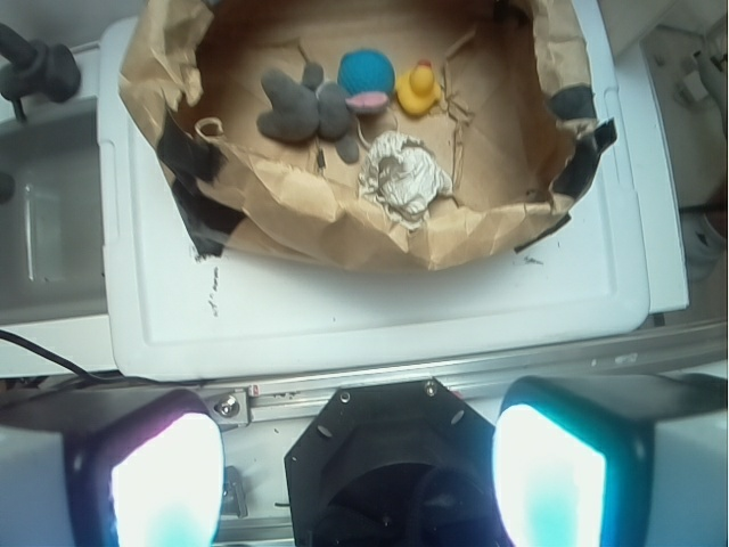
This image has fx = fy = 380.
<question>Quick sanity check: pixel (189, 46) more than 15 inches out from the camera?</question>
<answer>no</answer>
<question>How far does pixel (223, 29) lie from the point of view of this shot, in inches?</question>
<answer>10.7 inches</answer>
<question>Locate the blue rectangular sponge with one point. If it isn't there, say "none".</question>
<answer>none</answer>
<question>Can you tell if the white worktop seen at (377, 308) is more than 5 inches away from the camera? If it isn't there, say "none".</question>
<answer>yes</answer>
